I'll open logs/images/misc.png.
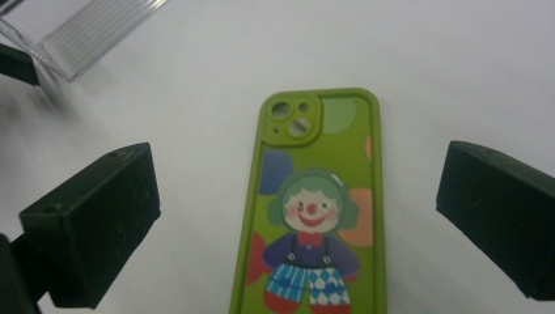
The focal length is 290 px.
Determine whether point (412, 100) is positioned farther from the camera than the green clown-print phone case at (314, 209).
yep
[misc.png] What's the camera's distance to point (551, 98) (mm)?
158 millimetres
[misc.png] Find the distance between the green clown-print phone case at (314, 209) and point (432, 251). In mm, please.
62 millimetres
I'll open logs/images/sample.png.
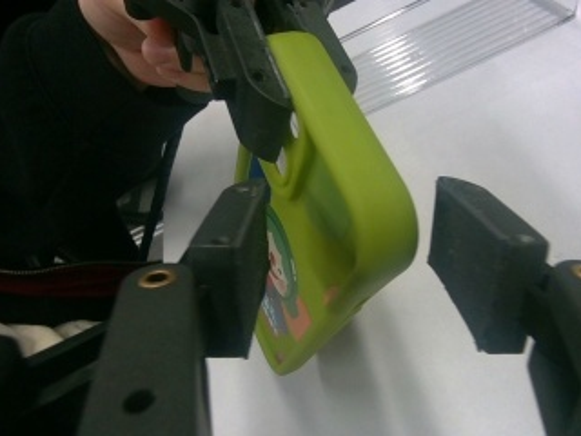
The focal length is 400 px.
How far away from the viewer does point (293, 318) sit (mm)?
145 millimetres
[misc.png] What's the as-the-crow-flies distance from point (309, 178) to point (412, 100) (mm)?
84 millimetres
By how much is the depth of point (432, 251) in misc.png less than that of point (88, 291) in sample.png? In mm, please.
257 millimetres
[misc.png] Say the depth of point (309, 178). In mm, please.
162 millimetres
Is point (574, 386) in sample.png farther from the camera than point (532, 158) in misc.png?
nope
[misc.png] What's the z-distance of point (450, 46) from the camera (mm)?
188 millimetres
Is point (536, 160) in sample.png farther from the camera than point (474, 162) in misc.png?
yep
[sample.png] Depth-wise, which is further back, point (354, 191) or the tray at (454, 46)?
the tray at (454, 46)
